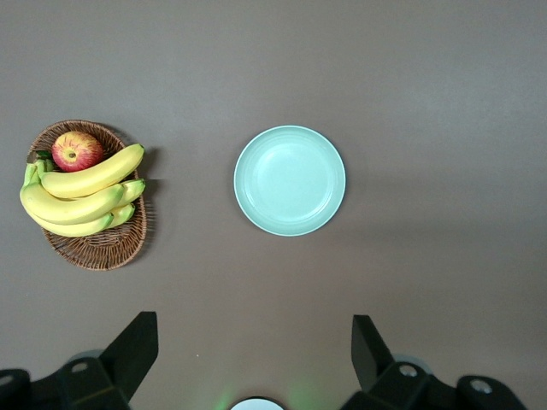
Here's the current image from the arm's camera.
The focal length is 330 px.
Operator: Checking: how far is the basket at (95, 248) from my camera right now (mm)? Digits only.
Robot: 642
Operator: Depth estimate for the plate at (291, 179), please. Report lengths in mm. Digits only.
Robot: 609
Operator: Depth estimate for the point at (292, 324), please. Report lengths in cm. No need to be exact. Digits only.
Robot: 67
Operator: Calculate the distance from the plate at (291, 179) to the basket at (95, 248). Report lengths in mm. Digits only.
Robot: 403
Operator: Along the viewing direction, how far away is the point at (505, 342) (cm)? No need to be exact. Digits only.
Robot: 66
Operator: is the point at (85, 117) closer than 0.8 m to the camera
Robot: Yes.
